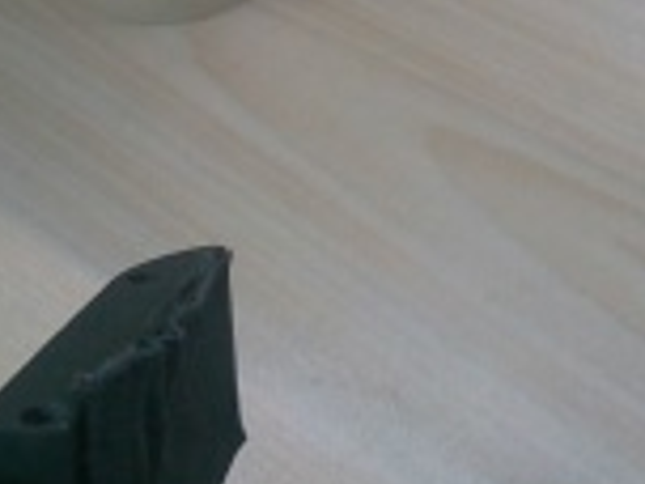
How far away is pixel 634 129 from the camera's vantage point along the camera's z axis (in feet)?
0.593

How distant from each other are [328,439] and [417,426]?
15 millimetres

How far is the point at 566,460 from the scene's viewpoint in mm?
146

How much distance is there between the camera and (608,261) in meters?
0.165

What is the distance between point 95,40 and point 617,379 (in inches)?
5.35

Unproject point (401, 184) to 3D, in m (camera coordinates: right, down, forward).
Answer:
(0.016, -0.011, 0.181)

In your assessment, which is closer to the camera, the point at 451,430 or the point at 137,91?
the point at 451,430

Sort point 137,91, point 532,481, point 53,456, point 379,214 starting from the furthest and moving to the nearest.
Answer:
point 137,91 > point 379,214 > point 532,481 > point 53,456

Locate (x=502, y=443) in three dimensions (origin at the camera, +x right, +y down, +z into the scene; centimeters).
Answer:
(3.0, 3.3, 15.0)

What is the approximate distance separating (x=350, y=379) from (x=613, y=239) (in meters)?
0.056

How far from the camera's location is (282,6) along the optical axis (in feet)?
0.699

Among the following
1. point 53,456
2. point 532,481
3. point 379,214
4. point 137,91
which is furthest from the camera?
point 137,91

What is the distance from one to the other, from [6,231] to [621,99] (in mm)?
125

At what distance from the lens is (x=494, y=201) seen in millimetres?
176

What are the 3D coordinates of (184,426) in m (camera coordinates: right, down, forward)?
(-0.012, 0.017, 0.086)

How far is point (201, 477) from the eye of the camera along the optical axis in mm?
90

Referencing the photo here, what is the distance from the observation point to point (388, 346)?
0.162 m

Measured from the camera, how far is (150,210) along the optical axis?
0.186 m

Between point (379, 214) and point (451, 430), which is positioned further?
point (379, 214)

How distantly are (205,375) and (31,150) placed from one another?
4.79 inches

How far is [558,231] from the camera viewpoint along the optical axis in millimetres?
170

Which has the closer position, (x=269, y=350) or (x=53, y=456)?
(x=53, y=456)
